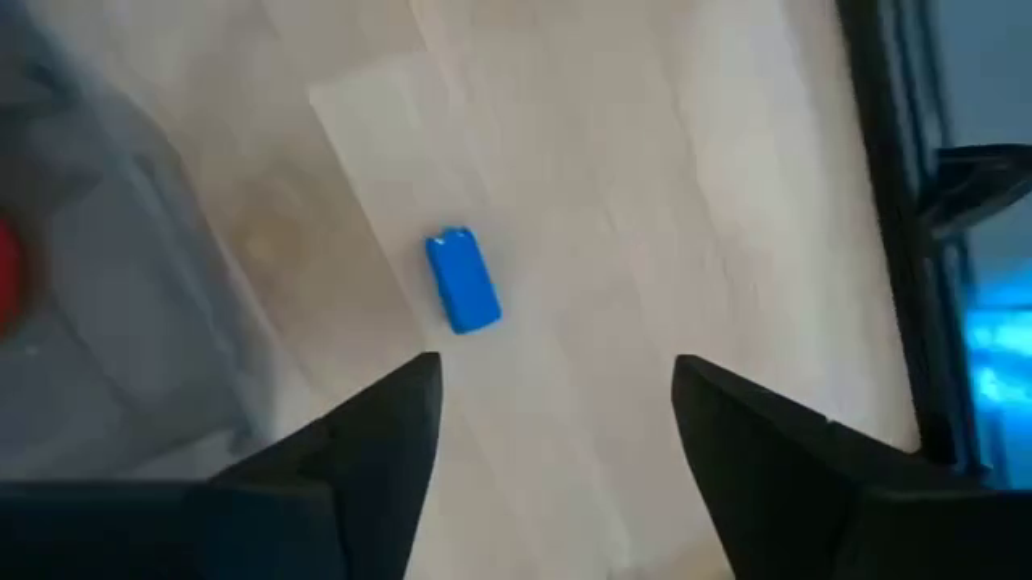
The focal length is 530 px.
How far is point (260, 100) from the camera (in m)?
0.179
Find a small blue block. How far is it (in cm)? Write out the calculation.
Position in the image: (461, 281)
Opposite edges: (447, 227), (478, 329)
Apparent size = √((478 − 447)² + (329 − 227)²) = 107 px
Real size ≈ 4.0 cm
Depth = focal length × real size ÷ apparent size = 530 × 4.0 ÷ 107 = 19.8 cm
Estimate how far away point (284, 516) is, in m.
0.046
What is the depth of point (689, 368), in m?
0.099
